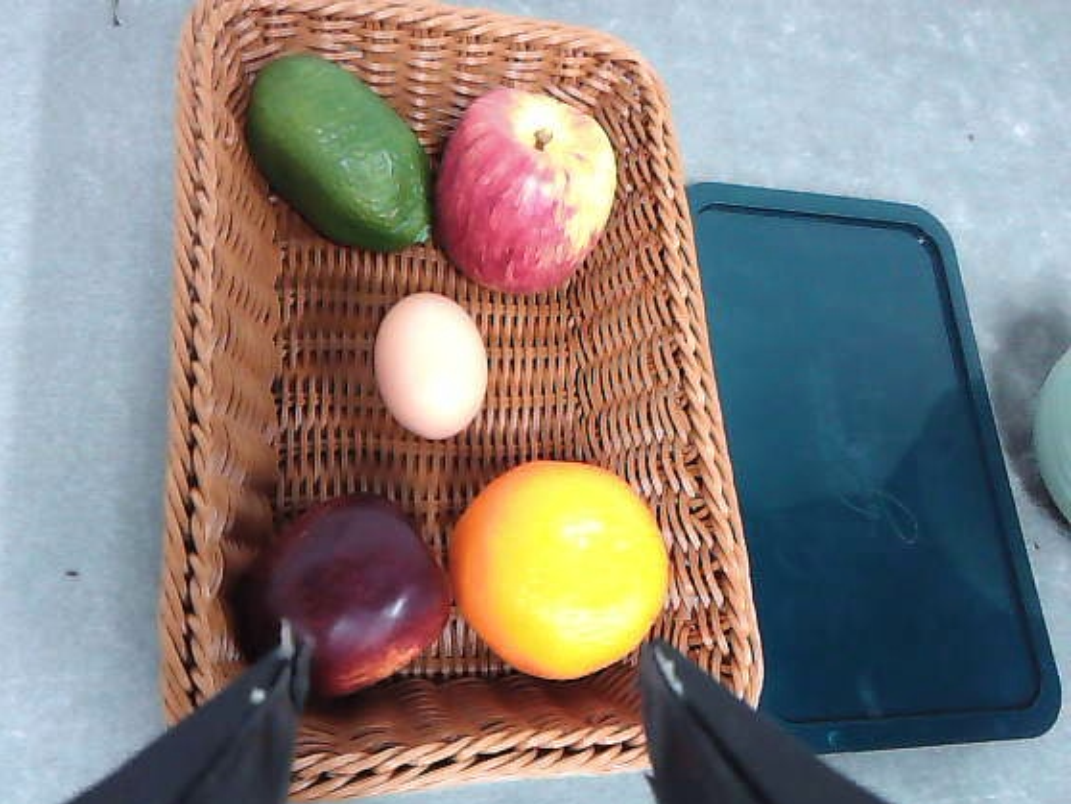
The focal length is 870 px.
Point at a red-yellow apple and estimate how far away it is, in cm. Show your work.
Pixel: (528, 187)
Endpoints: (495, 288), (552, 99)
Apparent size = √((552 − 495)² + (288 − 99)²) = 197 px
Real size ≈ 7.6 cm
Depth = focal length × real size ÷ apparent size = 870 × 7.6 ÷ 197 = 33.6 cm
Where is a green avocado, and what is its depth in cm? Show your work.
Pixel: (338, 152)
Endpoints: (295, 208), (388, 106)
Apparent size = √((388 − 295)² + (208 − 106)²) = 138 px
Real size ≈ 5.4 cm
Depth = focal length × real size ÷ apparent size = 870 × 5.4 ÷ 138 = 34.0 cm
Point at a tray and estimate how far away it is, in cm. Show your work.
Pixel: (860, 463)
Endpoints: (841, 198), (917, 745)
Apparent size = √((917 − 841)² + (745 − 198)²) = 552 px
Real size ≈ 27.3 cm
Depth = focal length × real size ÷ apparent size = 870 × 27.3 ÷ 552 = 43.0 cm
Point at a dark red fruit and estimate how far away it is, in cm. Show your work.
Pixel: (352, 593)
Endpoints: (248, 658), (423, 544)
Apparent size = √((423 − 248)² + (658 − 544)²) = 209 px
Real size ≈ 6.9 cm
Depth = focal length × real size ÷ apparent size = 870 × 6.9 ÷ 209 = 28.7 cm
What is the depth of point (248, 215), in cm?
33.9
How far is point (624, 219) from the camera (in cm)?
37.6
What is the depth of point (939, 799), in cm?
37.7
